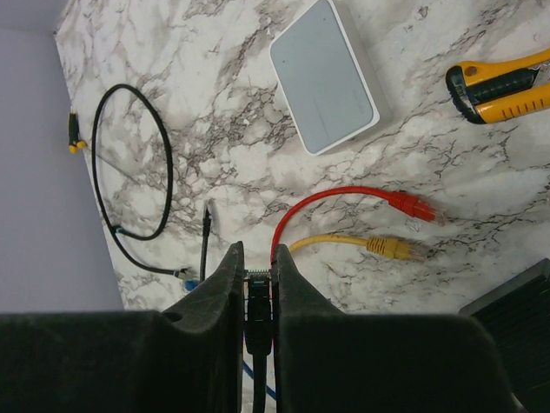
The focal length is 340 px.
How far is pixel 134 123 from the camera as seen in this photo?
1.665 feet

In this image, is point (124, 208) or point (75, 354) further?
point (124, 208)

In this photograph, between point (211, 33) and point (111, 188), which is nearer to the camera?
point (211, 33)

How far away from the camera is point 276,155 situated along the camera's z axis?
331mm

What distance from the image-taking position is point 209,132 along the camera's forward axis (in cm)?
39.3

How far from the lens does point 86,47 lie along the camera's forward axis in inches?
22.45

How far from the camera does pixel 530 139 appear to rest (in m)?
0.196

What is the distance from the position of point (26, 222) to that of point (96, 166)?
161 millimetres

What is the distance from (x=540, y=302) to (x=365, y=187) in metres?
0.134

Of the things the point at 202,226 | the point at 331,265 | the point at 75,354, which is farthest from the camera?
the point at 202,226

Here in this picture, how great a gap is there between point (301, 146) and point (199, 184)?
0.168 metres

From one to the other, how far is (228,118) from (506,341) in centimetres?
30.8

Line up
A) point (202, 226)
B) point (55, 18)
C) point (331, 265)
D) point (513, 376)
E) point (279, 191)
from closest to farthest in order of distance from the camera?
point (513, 376) < point (331, 265) < point (279, 191) < point (202, 226) < point (55, 18)

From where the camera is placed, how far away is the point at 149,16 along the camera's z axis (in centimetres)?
43.1

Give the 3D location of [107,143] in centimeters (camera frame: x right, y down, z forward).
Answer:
(-28.7, -10.9, 58.4)

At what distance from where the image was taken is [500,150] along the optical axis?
20.8cm

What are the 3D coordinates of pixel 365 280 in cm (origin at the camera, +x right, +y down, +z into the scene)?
(7.8, 6.3, 29.1)

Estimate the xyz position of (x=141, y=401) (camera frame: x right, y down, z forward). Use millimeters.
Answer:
(-15, 21, 37)

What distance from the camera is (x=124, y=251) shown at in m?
0.605

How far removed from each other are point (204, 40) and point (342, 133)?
21.2 centimetres

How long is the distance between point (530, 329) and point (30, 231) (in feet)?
2.421

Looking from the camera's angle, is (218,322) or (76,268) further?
(76,268)

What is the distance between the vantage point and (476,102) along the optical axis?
7.73 inches
